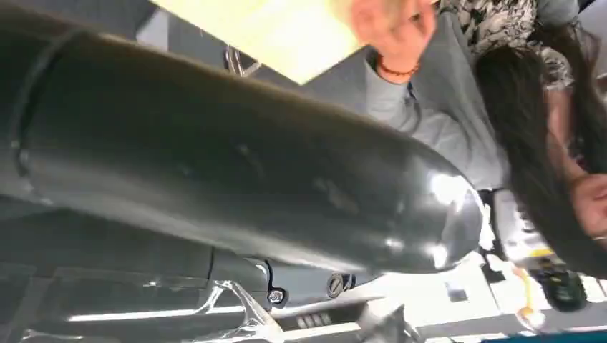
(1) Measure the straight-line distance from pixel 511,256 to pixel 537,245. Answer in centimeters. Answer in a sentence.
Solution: From pixel 511,256 to pixel 537,245 it is 12.0 cm.
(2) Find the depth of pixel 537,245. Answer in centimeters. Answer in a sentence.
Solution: The distance between the lens and pixel 537,245 is 140.6 cm.
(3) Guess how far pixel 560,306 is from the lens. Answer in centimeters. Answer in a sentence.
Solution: The distance from the camera to pixel 560,306 is 147.9 cm.
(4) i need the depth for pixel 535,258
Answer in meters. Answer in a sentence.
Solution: Seen from the camera, pixel 535,258 lies at a depth of 1.417 m.
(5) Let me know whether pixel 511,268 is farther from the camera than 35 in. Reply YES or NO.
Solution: YES
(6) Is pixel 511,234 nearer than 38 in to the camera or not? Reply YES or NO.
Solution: NO
